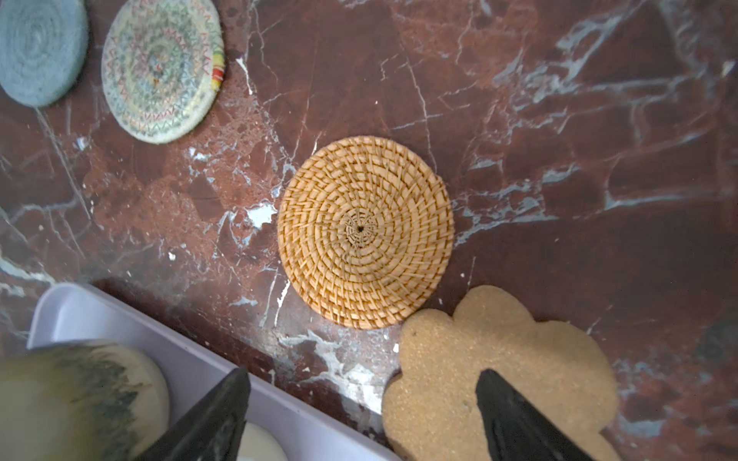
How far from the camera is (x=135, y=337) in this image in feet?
0.634

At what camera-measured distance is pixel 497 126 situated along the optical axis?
143 millimetres

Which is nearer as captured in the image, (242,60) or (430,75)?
(430,75)

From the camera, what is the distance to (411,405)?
0.481 feet

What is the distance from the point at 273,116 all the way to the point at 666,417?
10.35 inches

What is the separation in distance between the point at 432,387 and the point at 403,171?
114 millimetres

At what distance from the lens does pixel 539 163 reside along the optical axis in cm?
13.9

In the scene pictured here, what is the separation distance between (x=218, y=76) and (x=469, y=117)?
0.165m

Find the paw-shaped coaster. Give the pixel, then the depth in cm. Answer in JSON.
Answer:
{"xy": [499, 359], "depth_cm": 13.8}

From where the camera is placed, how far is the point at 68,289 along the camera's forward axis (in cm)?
20.0

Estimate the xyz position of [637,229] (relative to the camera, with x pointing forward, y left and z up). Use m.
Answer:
(0.129, -0.138, 0.001)

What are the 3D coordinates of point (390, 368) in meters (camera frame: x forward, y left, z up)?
(0.156, -0.019, -0.077)

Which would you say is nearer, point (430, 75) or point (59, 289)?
point (430, 75)

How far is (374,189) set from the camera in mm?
153

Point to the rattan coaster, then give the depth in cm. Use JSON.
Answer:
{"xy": [366, 232], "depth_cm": 15.5}

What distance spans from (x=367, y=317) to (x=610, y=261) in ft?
0.422

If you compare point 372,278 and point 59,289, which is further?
point 59,289

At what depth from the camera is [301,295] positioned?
6.44 inches

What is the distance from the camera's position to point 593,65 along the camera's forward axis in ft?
0.438
